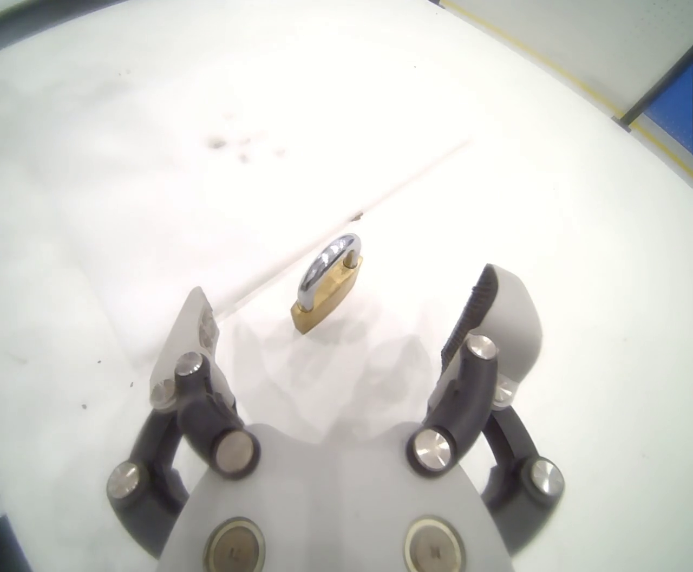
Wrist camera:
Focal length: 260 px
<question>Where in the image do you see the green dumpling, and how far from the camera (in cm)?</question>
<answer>not in this picture</answer>
<question>Distance from the spot at (320,372) to the spot at (122,457)?</question>
<answer>10.1 centimeters</answer>
